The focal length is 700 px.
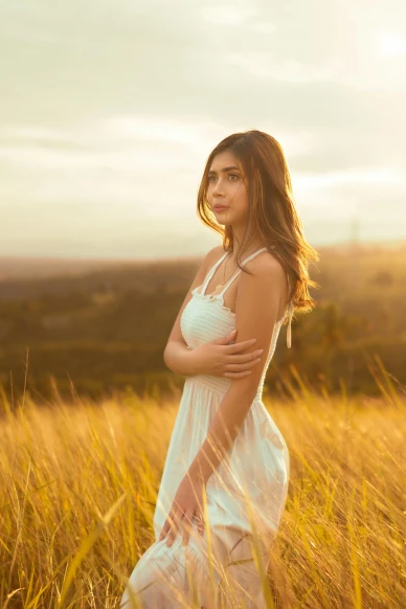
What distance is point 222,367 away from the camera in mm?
2431

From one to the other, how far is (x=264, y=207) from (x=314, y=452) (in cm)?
162

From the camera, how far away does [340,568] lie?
82.1 inches

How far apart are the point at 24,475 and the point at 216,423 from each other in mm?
1446

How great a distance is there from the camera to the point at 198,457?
2.37m

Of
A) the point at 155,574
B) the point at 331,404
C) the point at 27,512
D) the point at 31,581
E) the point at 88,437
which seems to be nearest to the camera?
the point at 155,574

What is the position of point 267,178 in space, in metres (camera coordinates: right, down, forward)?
(0.25, -0.48, 2.65)

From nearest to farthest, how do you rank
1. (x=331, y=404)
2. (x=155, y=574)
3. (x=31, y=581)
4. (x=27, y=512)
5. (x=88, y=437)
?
1. (x=155, y=574)
2. (x=31, y=581)
3. (x=27, y=512)
4. (x=88, y=437)
5. (x=331, y=404)

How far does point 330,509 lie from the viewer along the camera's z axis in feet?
8.26

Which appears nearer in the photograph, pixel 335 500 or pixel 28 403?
pixel 335 500

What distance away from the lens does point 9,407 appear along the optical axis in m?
4.72

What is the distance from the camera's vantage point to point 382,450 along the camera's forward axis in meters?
3.38

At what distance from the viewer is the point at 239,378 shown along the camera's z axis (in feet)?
7.91

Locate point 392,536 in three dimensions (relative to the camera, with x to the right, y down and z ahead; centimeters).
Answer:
(69, 85, 252)

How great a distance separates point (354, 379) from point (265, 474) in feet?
229

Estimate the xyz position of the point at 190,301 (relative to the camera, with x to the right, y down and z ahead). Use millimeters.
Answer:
(-47, -11, 2742)

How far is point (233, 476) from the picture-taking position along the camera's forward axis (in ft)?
7.09

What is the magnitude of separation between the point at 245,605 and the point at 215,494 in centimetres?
40

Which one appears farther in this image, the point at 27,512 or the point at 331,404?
the point at 331,404

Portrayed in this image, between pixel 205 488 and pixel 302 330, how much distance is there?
46.4m

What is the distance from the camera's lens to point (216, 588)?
2.08 meters

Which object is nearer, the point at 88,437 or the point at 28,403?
the point at 88,437

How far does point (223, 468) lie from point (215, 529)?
0.22 meters
